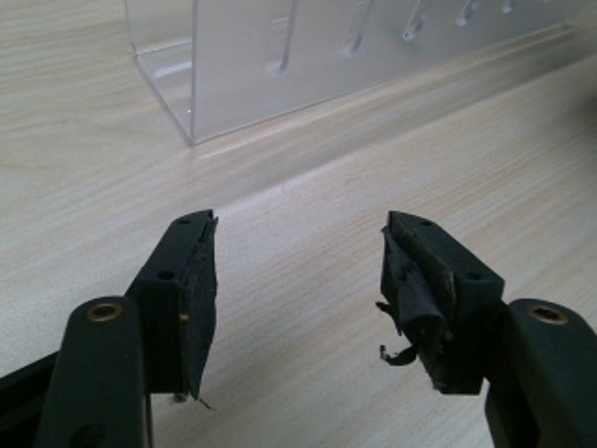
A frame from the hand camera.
(1) Using depth, how far is the point at (194, 389) from the point at (194, 60)?
Solution: 4.3 inches
(2) For the point at (403, 426) and the point at (551, 32), which is farther from the camera?
Solution: The point at (551, 32)
(3) The point at (590, 133) or the point at (194, 60), which one's closer?
Solution: The point at (194, 60)
